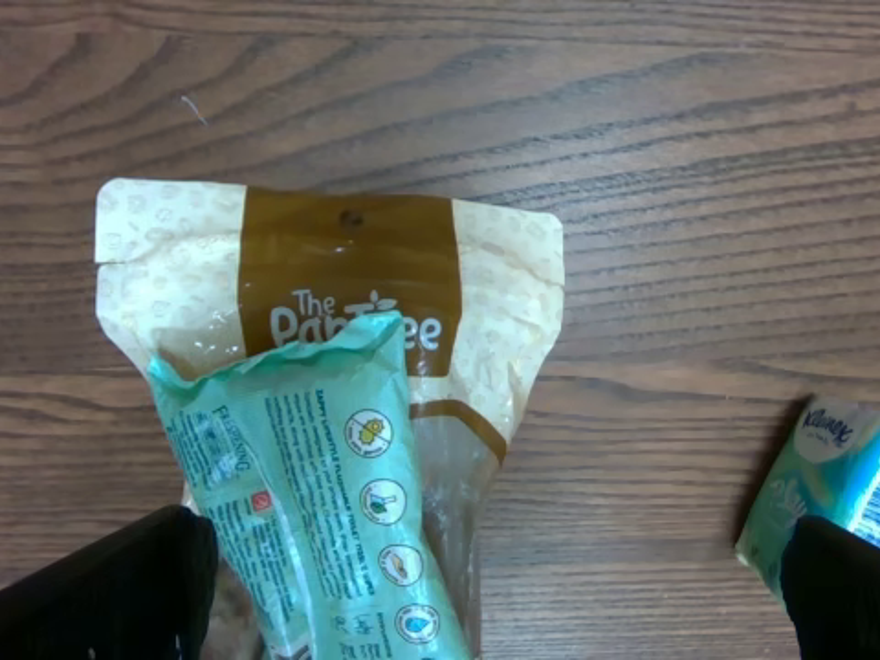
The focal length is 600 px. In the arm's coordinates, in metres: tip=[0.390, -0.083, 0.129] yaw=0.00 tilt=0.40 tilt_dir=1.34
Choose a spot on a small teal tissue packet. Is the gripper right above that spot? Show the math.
Small teal tissue packet: pixel (849, 481)
Where the gripper would land: (460, 412)
Error right in the picture ≈ 0.128 m
Error up in the picture ≈ -0.022 m
Picture right, in the arm's axes = (cos(yaw), sin(yaw)) = (cos(0.00), sin(0.00)) = (1.000, 0.000)
Picture up, in the arm's axes = (-sin(yaw), cos(yaw)) = (0.000, 1.000)
Move = error right * picture right + error up * picture up = 0.128 * (1.000, 0.000) + (-0.022) * (0.000, 1.000) = (0.128, -0.022) m
Goal = tip + move = (0.390, -0.083) + (0.128, -0.022) = (0.518, -0.105) m
Length of the move = sqrt(0.128^2 + (-0.022)^2) = 0.130 m
Lined up (within 0.02 m)? 0.130 >= 0.02, so no
